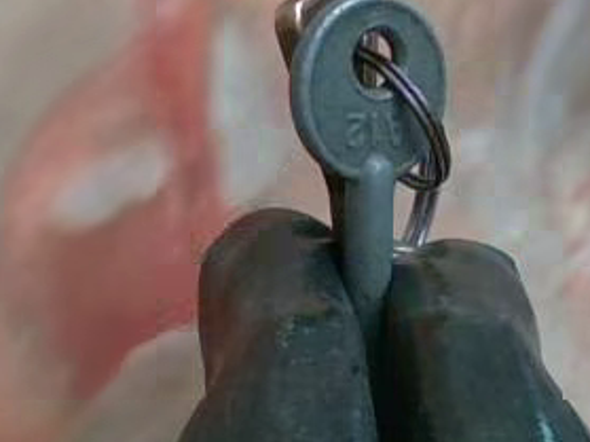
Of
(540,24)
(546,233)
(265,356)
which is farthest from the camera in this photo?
(546,233)

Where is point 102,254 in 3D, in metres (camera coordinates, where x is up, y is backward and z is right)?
(-0.005, -0.134, -0.030)

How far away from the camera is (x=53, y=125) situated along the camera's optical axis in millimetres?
121

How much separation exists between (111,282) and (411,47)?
0.069 metres

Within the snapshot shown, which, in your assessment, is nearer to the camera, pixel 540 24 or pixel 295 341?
pixel 295 341

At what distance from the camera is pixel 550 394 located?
66mm

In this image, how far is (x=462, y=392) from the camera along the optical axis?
0.211ft

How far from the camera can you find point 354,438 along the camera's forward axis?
0.199 ft

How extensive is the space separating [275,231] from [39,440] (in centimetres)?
6.0

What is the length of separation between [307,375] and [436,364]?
0.035 ft

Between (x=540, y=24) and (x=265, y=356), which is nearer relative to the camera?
(x=265, y=356)

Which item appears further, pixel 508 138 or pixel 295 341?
pixel 508 138

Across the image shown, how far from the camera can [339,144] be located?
0.084 meters

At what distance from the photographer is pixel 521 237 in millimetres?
272

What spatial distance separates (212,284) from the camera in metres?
0.101

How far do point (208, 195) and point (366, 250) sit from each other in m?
0.067

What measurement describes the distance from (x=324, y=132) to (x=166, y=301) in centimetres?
7.3

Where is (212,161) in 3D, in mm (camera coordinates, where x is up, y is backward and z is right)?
(10, -149, -14)

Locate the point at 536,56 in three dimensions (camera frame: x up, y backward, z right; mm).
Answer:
(47, -246, 69)

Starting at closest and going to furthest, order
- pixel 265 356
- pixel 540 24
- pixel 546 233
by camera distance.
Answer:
1. pixel 265 356
2. pixel 540 24
3. pixel 546 233

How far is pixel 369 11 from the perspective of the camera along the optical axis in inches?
3.33

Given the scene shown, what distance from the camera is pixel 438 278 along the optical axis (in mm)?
84

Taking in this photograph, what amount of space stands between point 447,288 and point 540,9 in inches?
7.14
